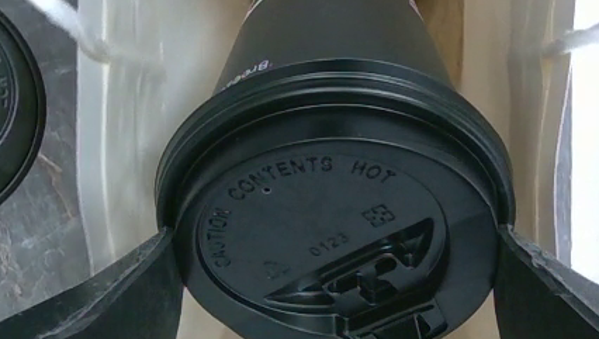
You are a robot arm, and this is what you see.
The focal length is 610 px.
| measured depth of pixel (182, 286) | 143 mm |
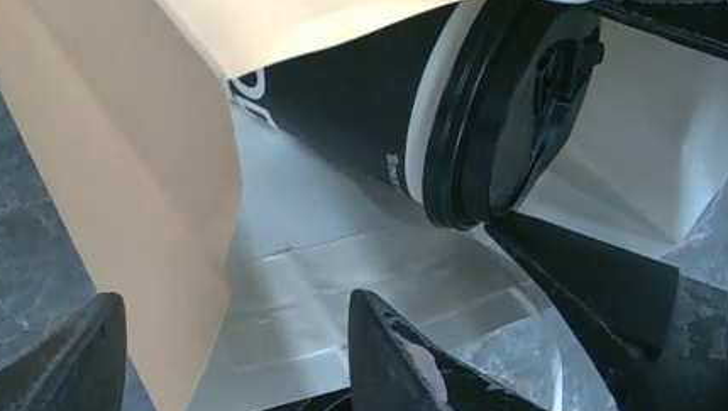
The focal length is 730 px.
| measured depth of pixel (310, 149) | 273 mm |
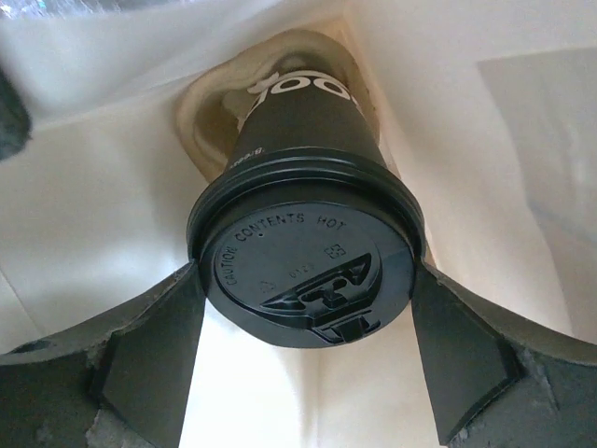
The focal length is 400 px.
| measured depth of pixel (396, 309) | 153 mm |
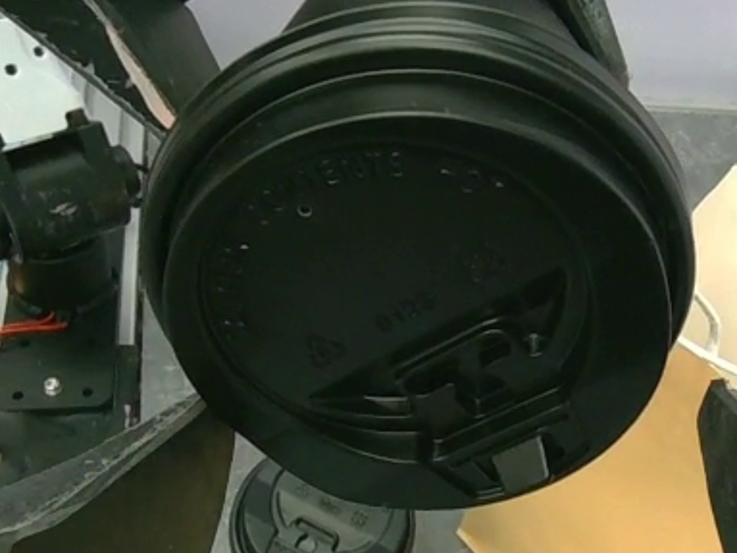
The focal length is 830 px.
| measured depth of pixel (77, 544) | 96 mm |
